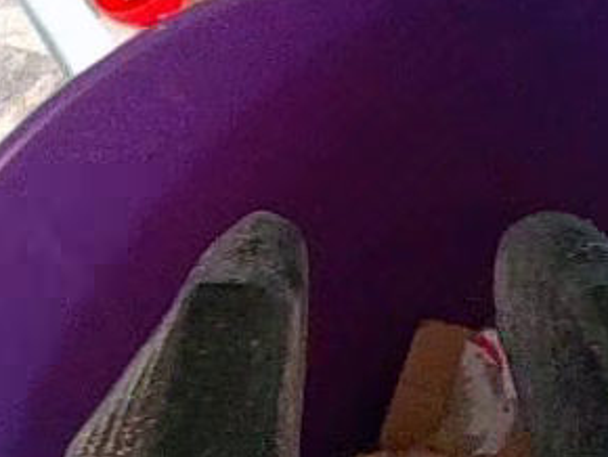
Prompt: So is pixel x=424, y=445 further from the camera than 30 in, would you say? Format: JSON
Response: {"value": false}

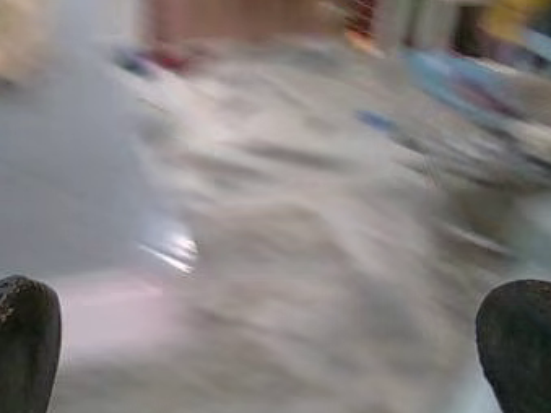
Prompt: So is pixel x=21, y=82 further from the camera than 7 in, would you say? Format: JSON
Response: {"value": true}

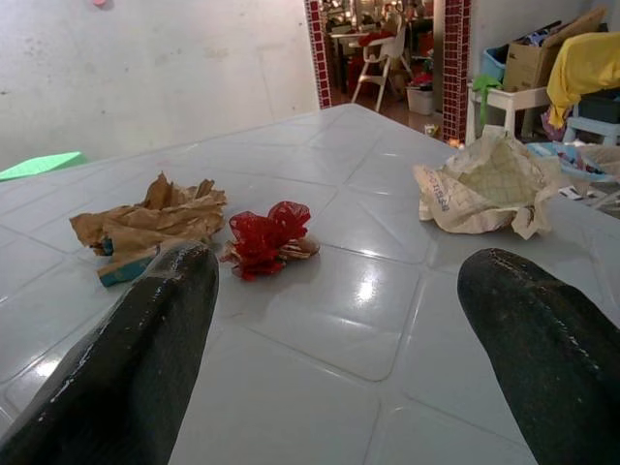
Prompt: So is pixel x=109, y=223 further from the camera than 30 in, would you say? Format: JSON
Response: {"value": false}

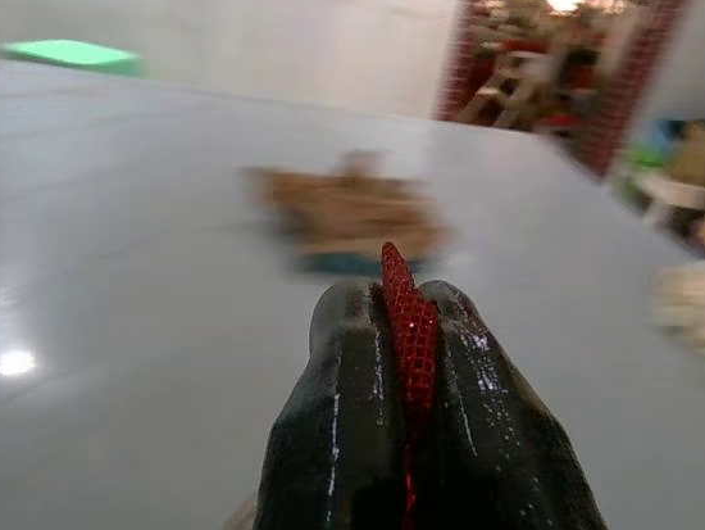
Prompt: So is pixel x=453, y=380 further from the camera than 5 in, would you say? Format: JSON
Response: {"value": false}

